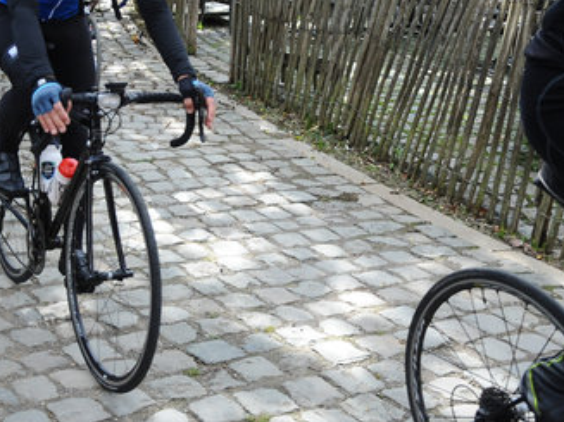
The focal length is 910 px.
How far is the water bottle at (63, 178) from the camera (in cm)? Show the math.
Endpoints: (72, 158), (50, 200)
Physical span: about 20.6 cm
Span in the image = sqrt((72 - 50)^2 + (200 - 158)^2) = 47 px
Depth = focal length * physical span / span in the image = 910 * 20.6 / 47 = 398.9 cm
